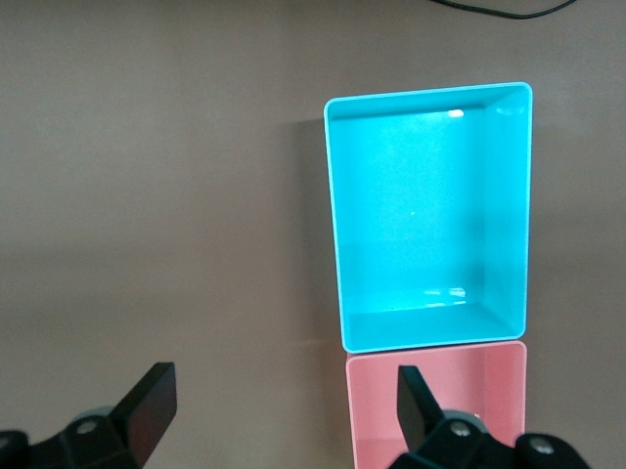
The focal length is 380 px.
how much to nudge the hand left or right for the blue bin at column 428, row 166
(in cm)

17.8 centimetres right

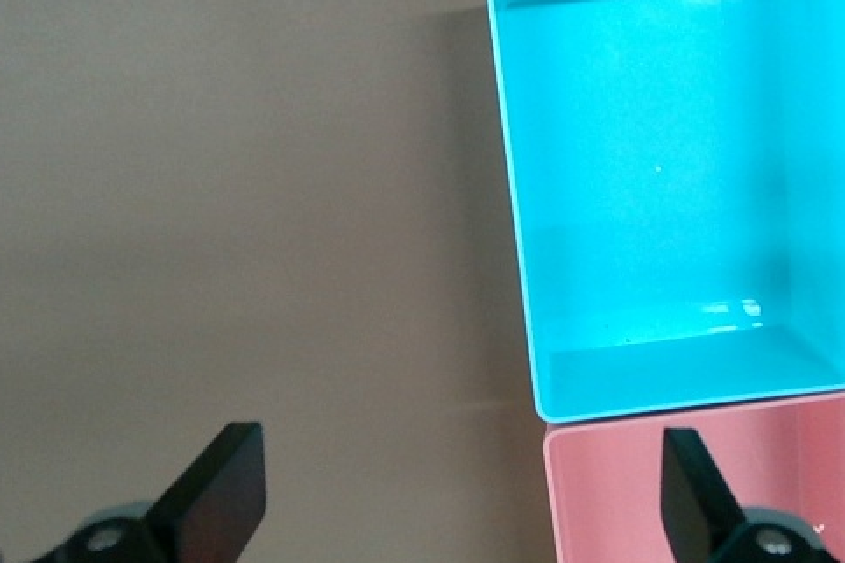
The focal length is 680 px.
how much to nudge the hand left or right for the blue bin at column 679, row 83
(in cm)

14.8 centimetres right

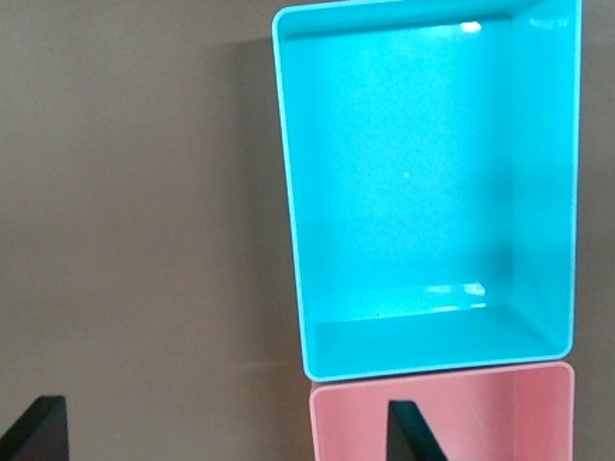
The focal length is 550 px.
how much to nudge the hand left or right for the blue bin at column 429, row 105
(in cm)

17.1 centimetres right

